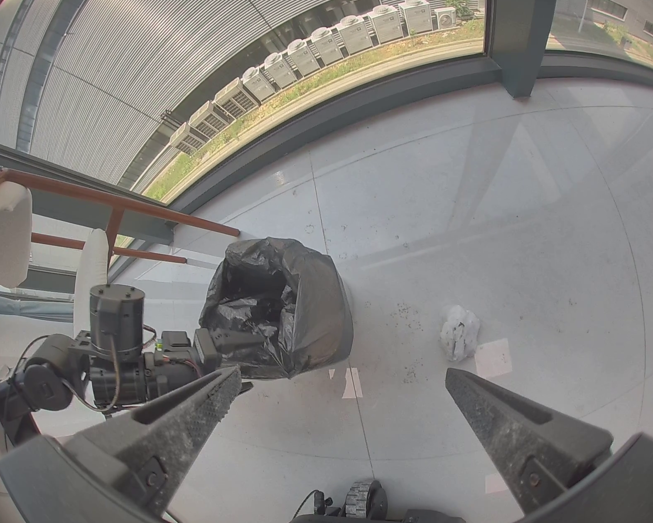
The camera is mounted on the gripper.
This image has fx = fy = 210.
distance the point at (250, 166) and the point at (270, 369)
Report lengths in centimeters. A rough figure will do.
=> A straight line from the point at (250, 166) to the point at (270, 369) would be 66 centimeters long.
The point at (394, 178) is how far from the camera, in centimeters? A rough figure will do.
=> Looking through the camera, the point at (394, 178) is about 52 centimeters away.
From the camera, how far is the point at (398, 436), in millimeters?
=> The point at (398, 436) is at a depth of 413 millimeters.
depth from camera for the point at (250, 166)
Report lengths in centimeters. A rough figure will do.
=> The camera is separated from the point at (250, 166) by 71 centimeters.
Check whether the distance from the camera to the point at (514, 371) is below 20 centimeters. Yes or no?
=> no
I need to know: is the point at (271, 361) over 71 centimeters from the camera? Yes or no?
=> no
